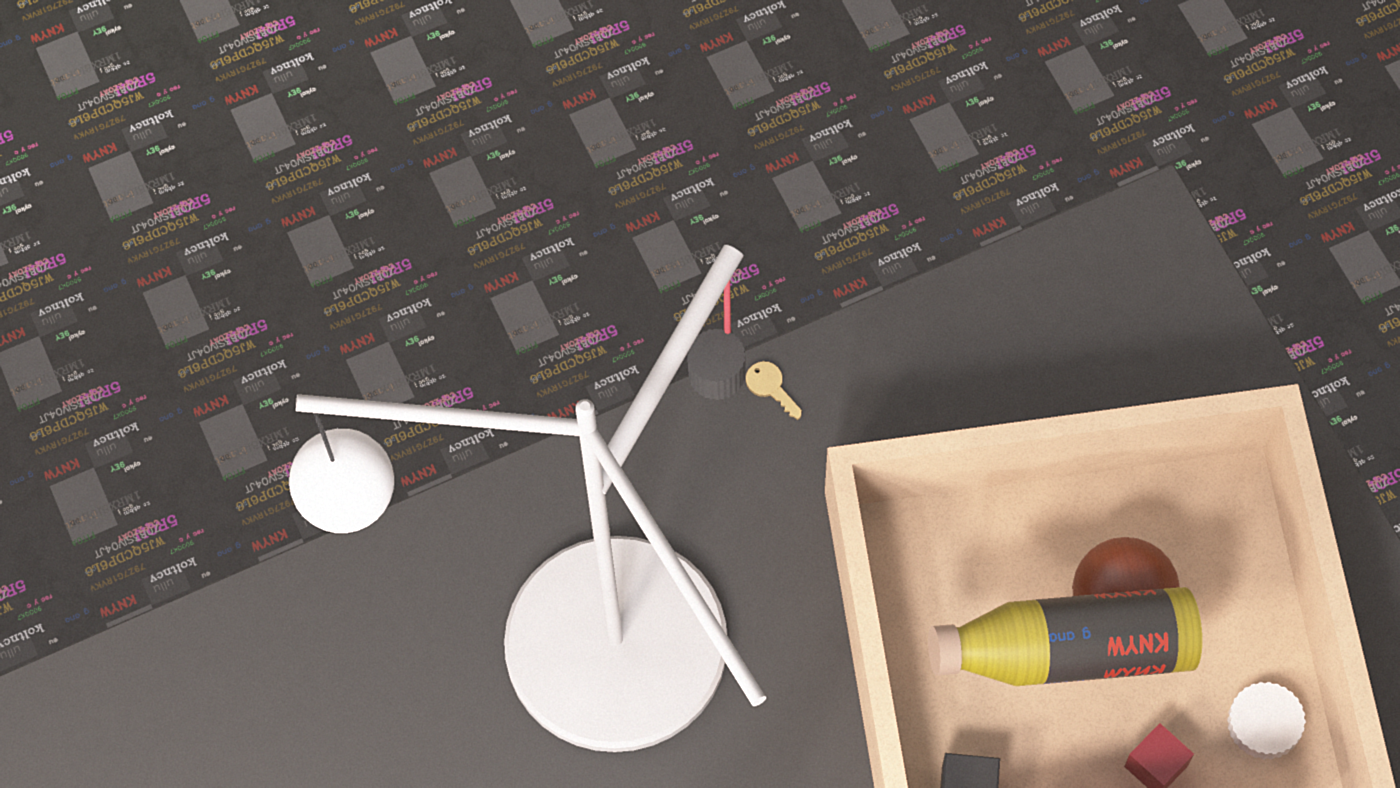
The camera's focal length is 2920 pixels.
How wide is the ball at (342, 481) from the gripper's point of view (centimetres)? -> 6 cm
If you measured the bottle with a tape, what would you get along its longest side (centimetres)? -> 16 cm
Find which of the cap at (1266, 720) and the ball at (342, 481) lies farther from the camera. -> the cap
Quick check: the cap at (1266, 720) wider than 8.5 cm? Write 1 for yes and 0 for no. -> 0
camera to the bottle distance pls
Use centimetres. -> 174 cm
If I'm looking through this camera, how far away is the cube at (1158, 759) (centimetres)? -> 179 cm
Does the bottle have a width larger than 9 cm? Write 1 for yes and 0 for no. -> 0
